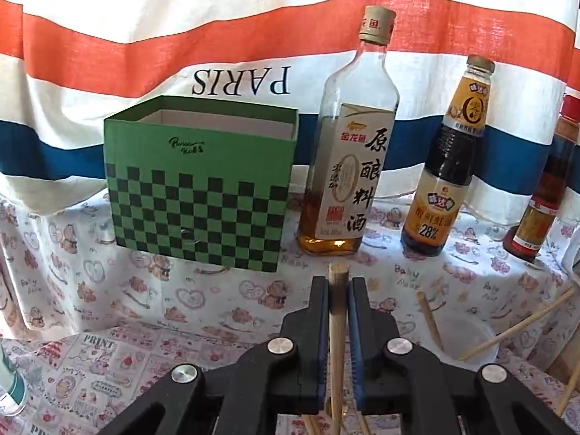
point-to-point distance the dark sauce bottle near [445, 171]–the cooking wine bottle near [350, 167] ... 11.8 centimeters
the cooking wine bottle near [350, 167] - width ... 7.1 centimeters
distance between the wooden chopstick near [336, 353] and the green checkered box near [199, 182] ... 18.1 centimeters
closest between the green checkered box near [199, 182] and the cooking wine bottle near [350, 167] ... the green checkered box
